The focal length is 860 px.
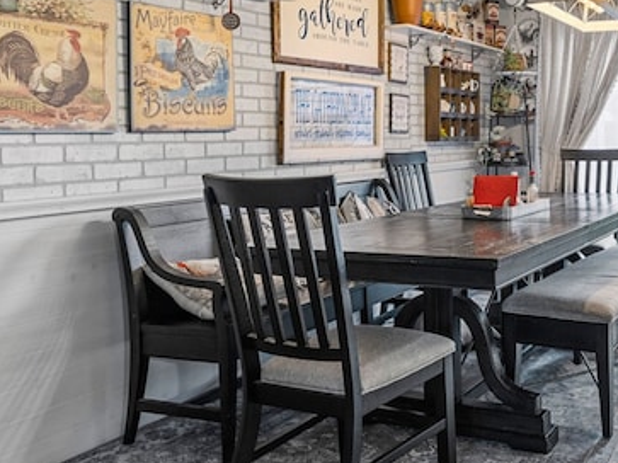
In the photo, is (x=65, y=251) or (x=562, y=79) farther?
(x=562, y=79)

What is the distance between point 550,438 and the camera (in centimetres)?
292

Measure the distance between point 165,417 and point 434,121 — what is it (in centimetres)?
289

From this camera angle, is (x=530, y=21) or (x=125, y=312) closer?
(x=125, y=312)

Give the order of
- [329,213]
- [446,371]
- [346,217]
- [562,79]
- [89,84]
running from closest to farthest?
1. [329,213]
2. [446,371]
3. [89,84]
4. [346,217]
5. [562,79]

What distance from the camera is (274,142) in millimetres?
4142

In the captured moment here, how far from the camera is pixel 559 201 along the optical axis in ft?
13.5

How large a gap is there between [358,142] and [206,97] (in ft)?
4.33

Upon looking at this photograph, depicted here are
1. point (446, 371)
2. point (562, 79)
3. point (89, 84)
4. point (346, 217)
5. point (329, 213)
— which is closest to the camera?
point (329, 213)

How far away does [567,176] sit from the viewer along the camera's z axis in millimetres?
5173

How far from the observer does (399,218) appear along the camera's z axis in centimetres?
353

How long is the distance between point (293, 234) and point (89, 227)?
0.73m

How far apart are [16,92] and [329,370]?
138 centimetres

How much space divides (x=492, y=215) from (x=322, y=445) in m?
1.10

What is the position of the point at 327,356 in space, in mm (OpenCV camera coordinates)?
(50, 321, 2227)

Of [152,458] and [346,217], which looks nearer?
[152,458]

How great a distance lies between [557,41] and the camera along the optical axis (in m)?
5.99

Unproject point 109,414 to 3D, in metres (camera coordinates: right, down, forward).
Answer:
(-0.72, 0.67, 3.26)

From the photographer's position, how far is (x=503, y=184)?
3456 millimetres

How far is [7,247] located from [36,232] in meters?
0.12

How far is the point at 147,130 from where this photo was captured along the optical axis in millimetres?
3353

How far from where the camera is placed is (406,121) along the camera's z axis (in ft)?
17.4

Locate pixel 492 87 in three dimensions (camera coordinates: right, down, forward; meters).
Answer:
(1.39, -1.09, 6.37)
